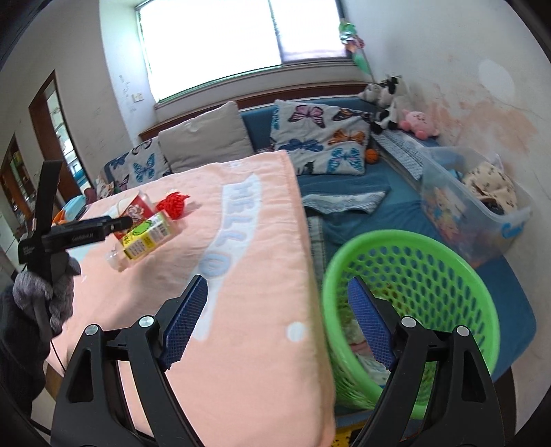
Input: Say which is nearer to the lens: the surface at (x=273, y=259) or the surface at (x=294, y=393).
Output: The surface at (x=294, y=393)
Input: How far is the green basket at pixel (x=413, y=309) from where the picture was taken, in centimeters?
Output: 31.3 centimeters
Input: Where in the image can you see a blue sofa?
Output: (x=344, y=193)
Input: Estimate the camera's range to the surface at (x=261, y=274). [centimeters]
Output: 28.2 centimeters
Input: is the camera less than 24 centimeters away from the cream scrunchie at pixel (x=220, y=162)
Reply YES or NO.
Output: This photo doesn't show any cream scrunchie.
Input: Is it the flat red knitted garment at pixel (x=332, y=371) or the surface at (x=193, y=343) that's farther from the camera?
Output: I don't see a flat red knitted garment.
